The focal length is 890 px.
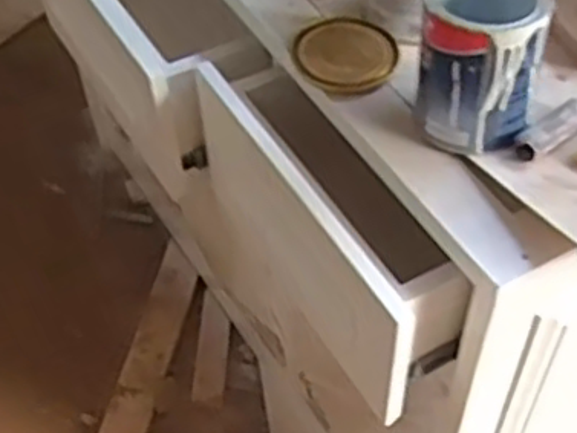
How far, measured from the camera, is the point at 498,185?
30.94 inches

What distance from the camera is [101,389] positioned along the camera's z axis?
1658mm

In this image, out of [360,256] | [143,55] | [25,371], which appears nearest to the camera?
[360,256]

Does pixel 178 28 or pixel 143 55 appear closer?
pixel 143 55

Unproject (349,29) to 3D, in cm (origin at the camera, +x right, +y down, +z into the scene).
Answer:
(6.4, -18.5, 92.0)

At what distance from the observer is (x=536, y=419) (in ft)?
4.796

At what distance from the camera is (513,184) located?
78.4 cm

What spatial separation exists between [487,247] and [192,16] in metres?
0.599

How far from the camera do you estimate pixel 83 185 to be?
6.578ft

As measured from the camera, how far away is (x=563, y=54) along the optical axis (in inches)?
35.79

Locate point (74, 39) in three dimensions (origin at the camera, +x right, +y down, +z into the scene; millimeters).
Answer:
(-258, -213, 1170)

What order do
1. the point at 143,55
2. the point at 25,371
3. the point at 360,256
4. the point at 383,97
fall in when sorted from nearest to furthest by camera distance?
1. the point at 360,256
2. the point at 383,97
3. the point at 143,55
4. the point at 25,371

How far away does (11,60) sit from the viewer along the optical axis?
2201 millimetres

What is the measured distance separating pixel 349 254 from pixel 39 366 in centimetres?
110.2

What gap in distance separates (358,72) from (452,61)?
147mm

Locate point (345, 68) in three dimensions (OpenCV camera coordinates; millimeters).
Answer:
(58, -145, 901)

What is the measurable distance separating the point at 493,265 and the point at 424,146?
145 mm

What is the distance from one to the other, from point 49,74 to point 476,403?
126.8 centimetres

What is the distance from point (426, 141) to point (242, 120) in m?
0.189

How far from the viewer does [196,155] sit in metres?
1.067

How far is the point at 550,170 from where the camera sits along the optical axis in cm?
78.7

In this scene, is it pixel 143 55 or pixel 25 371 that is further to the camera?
pixel 25 371

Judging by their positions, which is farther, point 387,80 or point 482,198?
point 387,80
